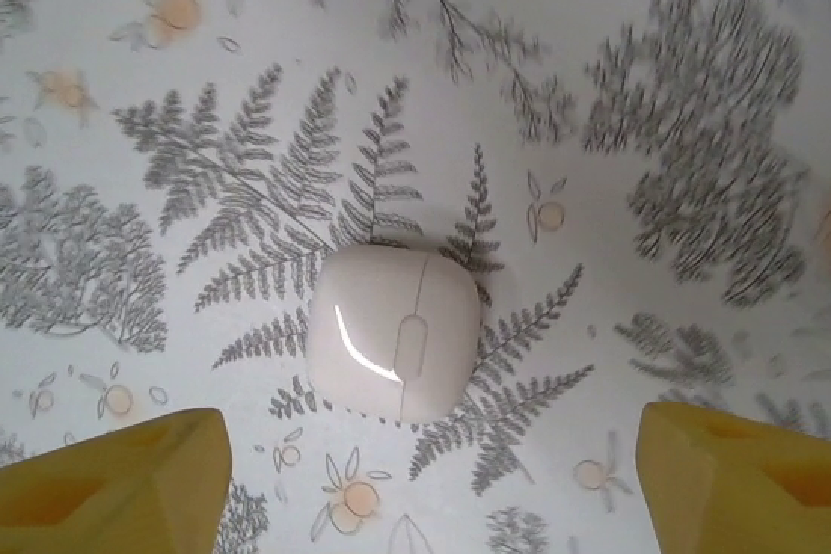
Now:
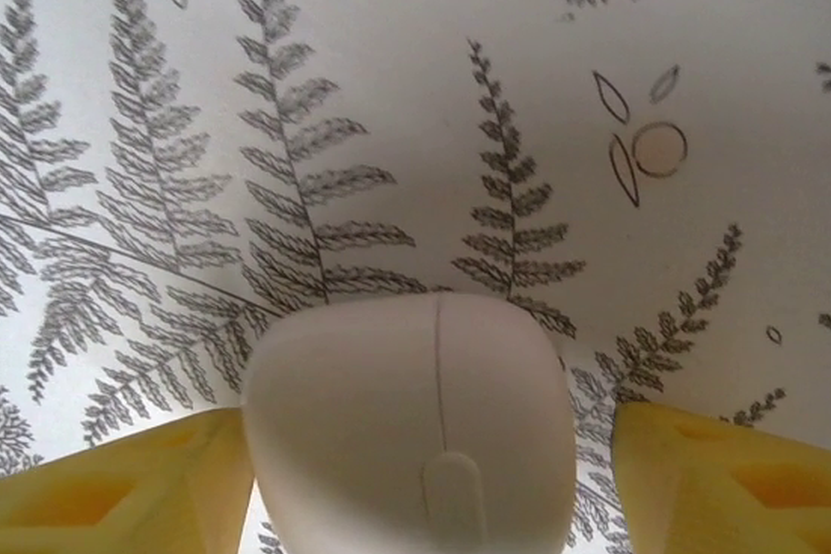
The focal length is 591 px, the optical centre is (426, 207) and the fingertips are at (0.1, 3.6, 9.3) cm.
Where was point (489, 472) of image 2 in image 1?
[432, 335]
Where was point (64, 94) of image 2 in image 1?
[277, 114]
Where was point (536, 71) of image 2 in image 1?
[502, 165]
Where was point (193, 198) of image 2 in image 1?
[319, 181]
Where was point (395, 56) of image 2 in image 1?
[440, 140]
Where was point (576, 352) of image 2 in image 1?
[490, 316]
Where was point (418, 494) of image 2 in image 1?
[396, 334]
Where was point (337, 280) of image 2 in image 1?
[376, 243]
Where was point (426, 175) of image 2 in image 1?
[438, 201]
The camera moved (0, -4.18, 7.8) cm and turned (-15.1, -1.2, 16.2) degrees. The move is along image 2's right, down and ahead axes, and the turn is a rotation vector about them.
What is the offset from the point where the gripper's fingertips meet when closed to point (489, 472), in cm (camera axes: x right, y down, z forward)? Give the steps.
Same point in image 1: (432, 335)
Lens distortion: small
Corrected for the turn = (432, 335) rotated by (15.1, 1.2, -16.2) degrees = (457, 171)
Disparity in y = 171 - 472 = -301 px
Pixels from centre = 171 - 207 = -36 px
Depth = (focal length · move down - pixels from centre · move ahead) / disparity = (591 · (-4.18) - (-36) · 7.8) / (-301) = (-2470.38 - (-280.8)) / (-301) = -2189.58 / (-301) = 7.3 cm
Right of the camera = (x - centre x) · depth / focal length = (489 - 426) · 7.3 / 591 = 0.8 cm
Down from the camera = (y - centre y) · depth / focal length = (472 - 207) · 7.3 / 591 = 3.3 cm
Offset = (right, down, depth) - fingertips = (0.8, 3.3, 7.3) - (0.1, 3.6, 9.3) = (0.7, -0.3, -2.0) cm
Would closing now pinch that exact spot? maybe
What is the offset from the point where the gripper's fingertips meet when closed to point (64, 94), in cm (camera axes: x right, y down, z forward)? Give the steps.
Same point in image 1: (277, 114)
Lens distortion: small
Corrected for the turn = (277, 114) rotated by (15.1, 1.2, -16.2) degrees = (236, -5)
Disparity in x = 236 - 64 = 172 px
Pixels from centre = 236 - 426 = -190 px
Depth = (focal length · move right - pixels from centre · move ahead) / disparity = (591 · 0 - (-190) · 7.8) / 172 = (0 - (-1482)) / 172 = 1482 / 172 = 8.6 cm
Right of the camera = (x - centre x) · depth / focal length = (64 - 426) · 8.6 / 591 = -5.3 cm
Down from the camera = (y - centre y) · depth / focal length = (94 - 207) · 8.6 / 591 = -1.6 cm
Offset = (right, down, depth) - fingertips = (-5.3, -1.6, 8.6) - (0.1, 3.6, 9.3) = (-5.4, -5.2, -0.7) cm
Would closing now pinch that exact spot? no
